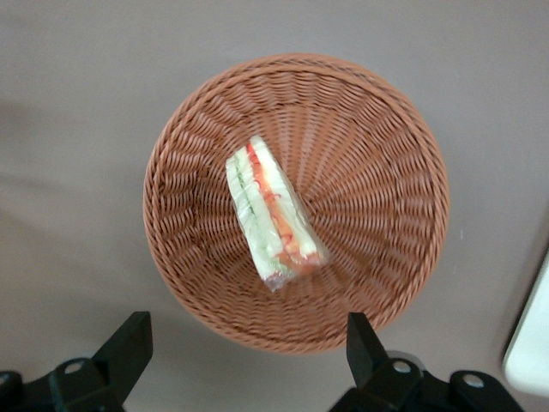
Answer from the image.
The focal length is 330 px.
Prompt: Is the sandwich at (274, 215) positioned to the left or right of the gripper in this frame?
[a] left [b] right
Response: b

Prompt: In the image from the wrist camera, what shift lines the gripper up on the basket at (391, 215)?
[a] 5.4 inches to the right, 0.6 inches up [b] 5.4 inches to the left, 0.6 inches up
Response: a

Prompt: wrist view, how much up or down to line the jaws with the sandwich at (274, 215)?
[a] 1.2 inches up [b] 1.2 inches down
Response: a

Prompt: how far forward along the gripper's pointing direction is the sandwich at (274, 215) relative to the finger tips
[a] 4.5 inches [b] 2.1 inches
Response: a

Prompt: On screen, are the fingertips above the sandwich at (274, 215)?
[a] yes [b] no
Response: b

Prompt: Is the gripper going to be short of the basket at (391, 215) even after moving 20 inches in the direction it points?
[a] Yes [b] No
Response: b

